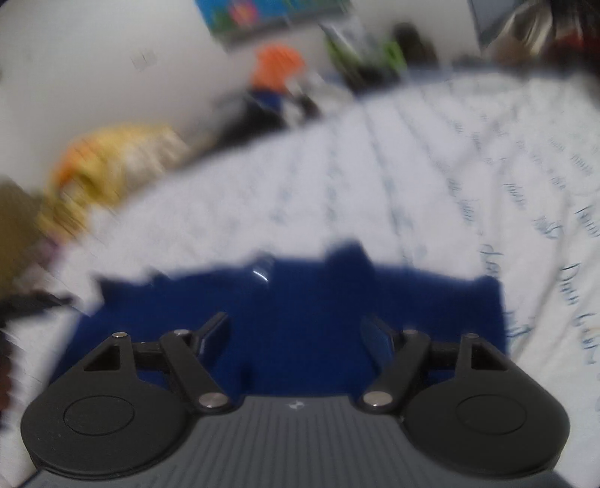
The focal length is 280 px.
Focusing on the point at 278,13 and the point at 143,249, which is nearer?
the point at 143,249

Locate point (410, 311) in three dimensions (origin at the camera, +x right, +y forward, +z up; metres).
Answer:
(0.071, 0.161, -0.037)

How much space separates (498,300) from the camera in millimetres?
125

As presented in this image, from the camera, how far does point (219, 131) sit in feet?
2.300

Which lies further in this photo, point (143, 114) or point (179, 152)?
point (143, 114)

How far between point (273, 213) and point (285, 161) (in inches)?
6.12

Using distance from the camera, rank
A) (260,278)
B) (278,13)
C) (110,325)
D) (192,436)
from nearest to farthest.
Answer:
(192,436), (260,278), (110,325), (278,13)

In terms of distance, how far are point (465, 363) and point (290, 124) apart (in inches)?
27.39

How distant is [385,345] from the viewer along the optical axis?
9.1cm

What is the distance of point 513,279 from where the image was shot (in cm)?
14.9

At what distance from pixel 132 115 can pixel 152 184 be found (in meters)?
1.509

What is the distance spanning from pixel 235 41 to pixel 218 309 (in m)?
2.186

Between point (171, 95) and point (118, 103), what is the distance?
42.0 cm

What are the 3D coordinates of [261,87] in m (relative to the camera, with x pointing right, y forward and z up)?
(-0.163, 1.144, 0.761)

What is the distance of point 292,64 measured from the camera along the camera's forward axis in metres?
1.181

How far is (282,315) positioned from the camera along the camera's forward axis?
8.02 inches

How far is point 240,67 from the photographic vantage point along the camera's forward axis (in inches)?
70.00

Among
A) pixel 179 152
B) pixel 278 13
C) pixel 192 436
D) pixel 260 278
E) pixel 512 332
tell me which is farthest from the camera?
pixel 278 13

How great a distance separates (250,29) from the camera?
5.324 ft

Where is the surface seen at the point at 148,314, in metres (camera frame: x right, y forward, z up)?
(-0.156, 0.263, -0.067)

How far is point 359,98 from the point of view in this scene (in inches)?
23.71

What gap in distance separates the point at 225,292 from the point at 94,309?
237 millimetres

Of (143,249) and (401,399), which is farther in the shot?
(143,249)
